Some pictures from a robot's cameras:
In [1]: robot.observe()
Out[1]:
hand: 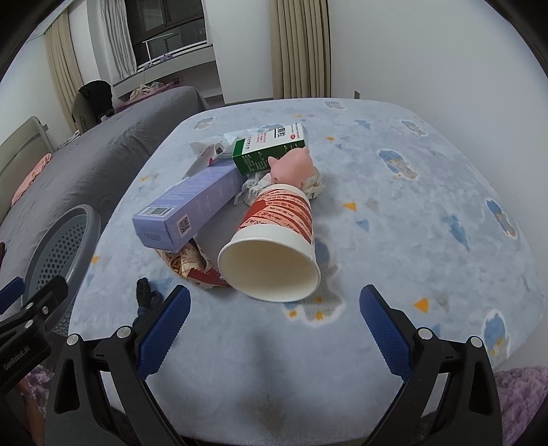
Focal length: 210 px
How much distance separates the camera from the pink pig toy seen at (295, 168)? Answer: approx. 18.3 cm
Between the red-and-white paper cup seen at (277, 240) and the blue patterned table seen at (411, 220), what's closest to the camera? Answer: the red-and-white paper cup
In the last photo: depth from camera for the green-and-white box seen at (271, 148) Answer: approx. 20.1 cm
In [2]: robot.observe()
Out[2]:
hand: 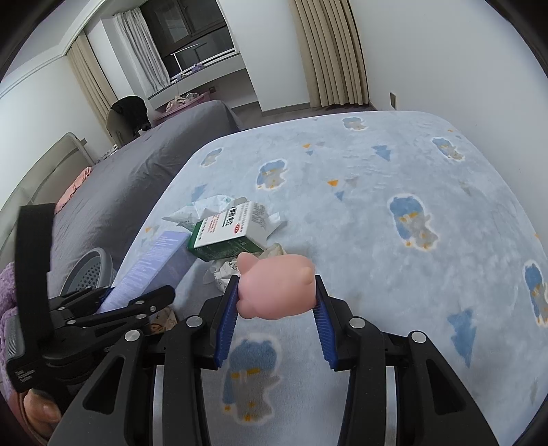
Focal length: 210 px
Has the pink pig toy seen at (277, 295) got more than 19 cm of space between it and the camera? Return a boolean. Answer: false
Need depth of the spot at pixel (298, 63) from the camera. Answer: approx. 140.9 cm
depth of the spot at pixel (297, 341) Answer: approx. 16.9 cm
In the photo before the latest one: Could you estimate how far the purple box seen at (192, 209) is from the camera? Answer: approx. 16.5 cm
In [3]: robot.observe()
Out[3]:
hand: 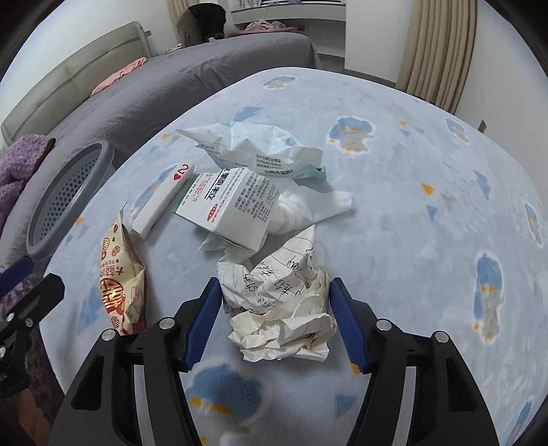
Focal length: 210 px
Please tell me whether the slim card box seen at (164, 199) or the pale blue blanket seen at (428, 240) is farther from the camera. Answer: the slim card box
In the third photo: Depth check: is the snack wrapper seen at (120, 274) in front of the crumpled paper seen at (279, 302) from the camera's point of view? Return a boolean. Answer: false
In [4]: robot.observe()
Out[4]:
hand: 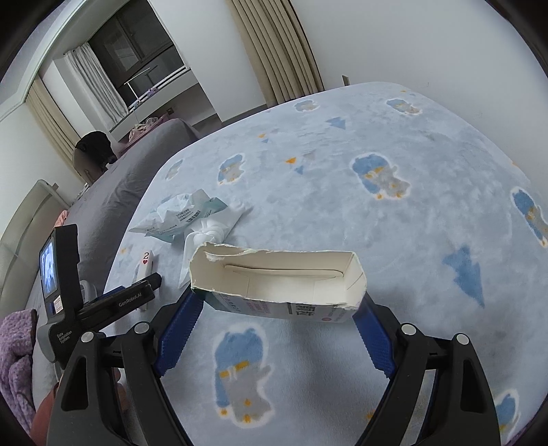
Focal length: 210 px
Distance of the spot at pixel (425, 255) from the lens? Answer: approx. 14.0 cm
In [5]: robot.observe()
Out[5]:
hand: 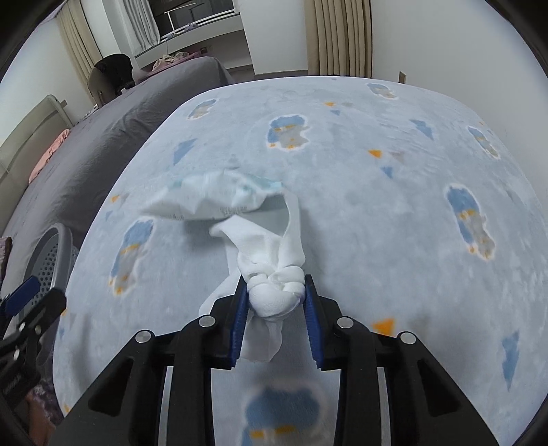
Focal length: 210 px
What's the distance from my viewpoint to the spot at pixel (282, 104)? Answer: approx. 28.5 cm
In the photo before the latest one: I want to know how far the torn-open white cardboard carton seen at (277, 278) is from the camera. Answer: approx. 10.9 cm
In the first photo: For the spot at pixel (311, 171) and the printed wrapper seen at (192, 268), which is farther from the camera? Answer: the spot at pixel (311, 171)
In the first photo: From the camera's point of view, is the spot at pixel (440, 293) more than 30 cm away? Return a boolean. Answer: false
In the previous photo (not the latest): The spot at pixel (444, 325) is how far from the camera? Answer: approx. 10.3 cm
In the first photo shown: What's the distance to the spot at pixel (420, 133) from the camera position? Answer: approx. 35.8 cm
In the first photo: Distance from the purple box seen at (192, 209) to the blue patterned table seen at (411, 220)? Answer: approx. 23.1 cm
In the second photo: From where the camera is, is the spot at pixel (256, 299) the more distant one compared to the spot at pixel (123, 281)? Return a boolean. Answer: false
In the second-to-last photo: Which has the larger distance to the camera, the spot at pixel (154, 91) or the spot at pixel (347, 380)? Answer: the spot at pixel (154, 91)
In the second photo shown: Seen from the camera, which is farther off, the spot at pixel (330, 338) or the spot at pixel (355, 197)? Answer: the spot at pixel (355, 197)
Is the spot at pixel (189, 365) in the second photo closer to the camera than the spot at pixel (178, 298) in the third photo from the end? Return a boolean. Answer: true
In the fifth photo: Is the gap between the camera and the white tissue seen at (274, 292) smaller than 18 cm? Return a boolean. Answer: true
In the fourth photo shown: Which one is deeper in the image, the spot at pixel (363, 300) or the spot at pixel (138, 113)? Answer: the spot at pixel (138, 113)
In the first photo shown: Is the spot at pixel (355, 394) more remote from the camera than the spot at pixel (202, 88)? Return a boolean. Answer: false
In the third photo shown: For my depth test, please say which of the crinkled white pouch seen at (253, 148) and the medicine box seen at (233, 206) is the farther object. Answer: the crinkled white pouch
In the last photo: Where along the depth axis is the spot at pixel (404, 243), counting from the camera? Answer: approx. 14.0 cm
